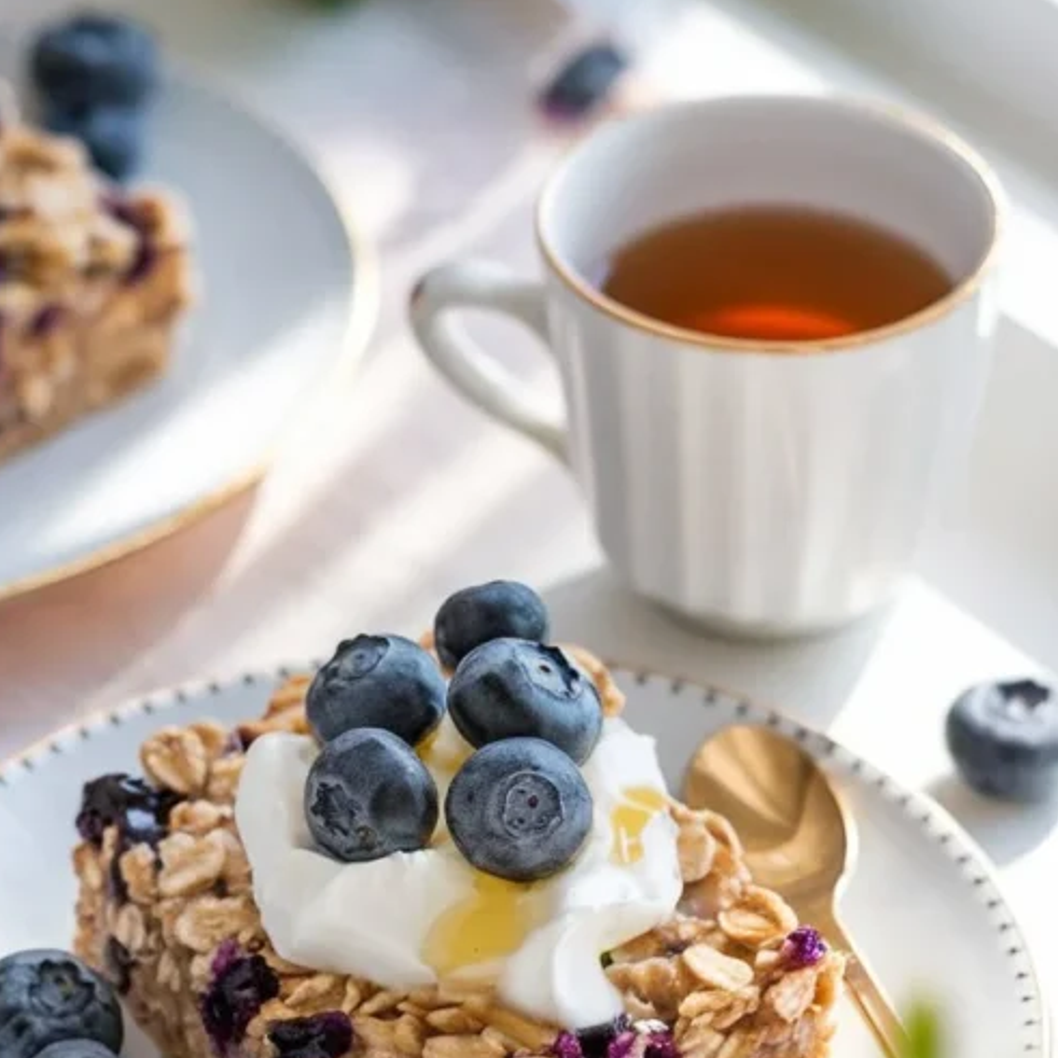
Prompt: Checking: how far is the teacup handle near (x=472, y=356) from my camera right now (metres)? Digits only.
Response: 0.520

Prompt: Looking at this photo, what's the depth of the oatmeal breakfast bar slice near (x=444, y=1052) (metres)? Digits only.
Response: 0.422

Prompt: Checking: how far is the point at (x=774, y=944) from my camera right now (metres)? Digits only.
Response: 0.436

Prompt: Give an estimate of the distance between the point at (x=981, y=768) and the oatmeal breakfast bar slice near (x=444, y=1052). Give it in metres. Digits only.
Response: 0.093

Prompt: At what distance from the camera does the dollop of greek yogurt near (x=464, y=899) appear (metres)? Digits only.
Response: 0.427

